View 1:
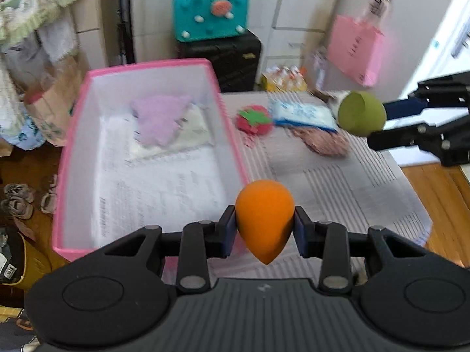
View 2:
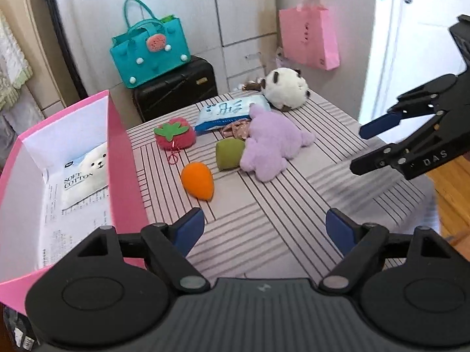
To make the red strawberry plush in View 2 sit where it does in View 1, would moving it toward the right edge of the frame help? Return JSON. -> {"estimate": "yes"}
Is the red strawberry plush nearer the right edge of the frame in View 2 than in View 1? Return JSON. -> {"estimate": "no"}
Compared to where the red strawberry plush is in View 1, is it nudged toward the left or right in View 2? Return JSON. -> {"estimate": "left"}
